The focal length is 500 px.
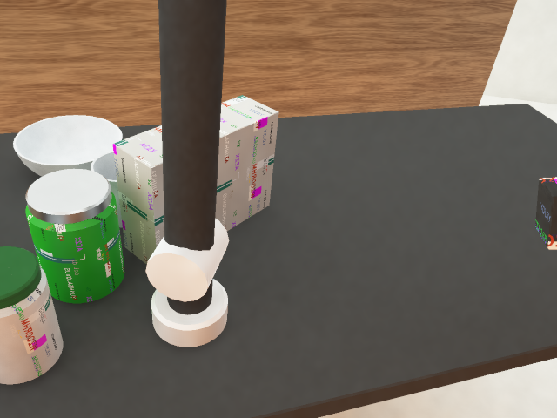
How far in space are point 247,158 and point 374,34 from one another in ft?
2.023

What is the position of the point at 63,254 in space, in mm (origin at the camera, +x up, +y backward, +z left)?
(-47, -506, 219)

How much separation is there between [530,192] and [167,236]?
2.135 ft

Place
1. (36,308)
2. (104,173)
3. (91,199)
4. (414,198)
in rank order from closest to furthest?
1. (36,308)
2. (91,199)
3. (104,173)
4. (414,198)

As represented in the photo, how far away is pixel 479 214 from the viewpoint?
0.772m

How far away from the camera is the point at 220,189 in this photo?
626 mm

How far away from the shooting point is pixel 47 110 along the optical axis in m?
0.984

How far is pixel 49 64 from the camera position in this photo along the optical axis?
93.5 centimetres

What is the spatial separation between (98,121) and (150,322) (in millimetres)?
386

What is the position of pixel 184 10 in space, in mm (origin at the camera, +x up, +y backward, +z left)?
(132, -332, 63)

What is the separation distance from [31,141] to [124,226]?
26.0 cm

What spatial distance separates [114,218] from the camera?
529 millimetres

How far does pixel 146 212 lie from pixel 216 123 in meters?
0.204

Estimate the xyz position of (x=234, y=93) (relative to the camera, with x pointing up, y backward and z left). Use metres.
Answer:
(0.252, -1.085, 0.096)

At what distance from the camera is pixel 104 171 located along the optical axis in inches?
26.10

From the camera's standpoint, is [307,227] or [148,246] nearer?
[148,246]

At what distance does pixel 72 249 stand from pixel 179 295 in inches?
4.82

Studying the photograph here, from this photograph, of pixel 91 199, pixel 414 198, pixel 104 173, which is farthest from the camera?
pixel 414 198

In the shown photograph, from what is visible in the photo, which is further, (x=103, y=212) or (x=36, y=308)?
(x=103, y=212)

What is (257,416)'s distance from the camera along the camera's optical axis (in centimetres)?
47.0

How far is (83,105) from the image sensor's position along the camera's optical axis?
1.001m

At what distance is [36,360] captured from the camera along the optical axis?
46.3 cm
